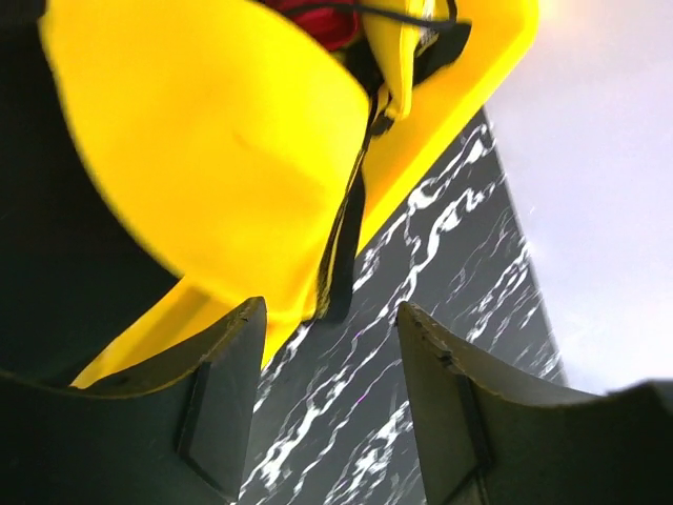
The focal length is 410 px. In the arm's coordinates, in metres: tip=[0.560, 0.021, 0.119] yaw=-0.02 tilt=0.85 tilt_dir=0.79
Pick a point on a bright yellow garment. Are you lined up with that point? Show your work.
Bright yellow garment: at (210, 136)
Going straight down, the gripper lands at: (279, 280)
Error right in the picture ≈ -0.023 m
Error up in the picture ≈ 0.060 m
Picture right, in the arm's axes = (cos(yaw), sin(yaw)) = (cos(-0.02), sin(-0.02)) = (1.000, -0.020)
Picture up, in the arm's axes = (-sin(yaw), cos(yaw)) = (0.020, 1.000)
Move = error right × picture right + error up × picture up = -0.023 × (1.000, -0.020) + 0.060 × (0.020, 1.000) = (-0.022, 0.060) m
Target = tip + move = (0.560, 0.021) + (-0.022, 0.060) = (0.538, 0.081) m
Length of the move = √((-0.022)² + 0.060²) = 0.064 m
Lined up (within 0.02 m)? 0.064 ≥ 0.02, so no
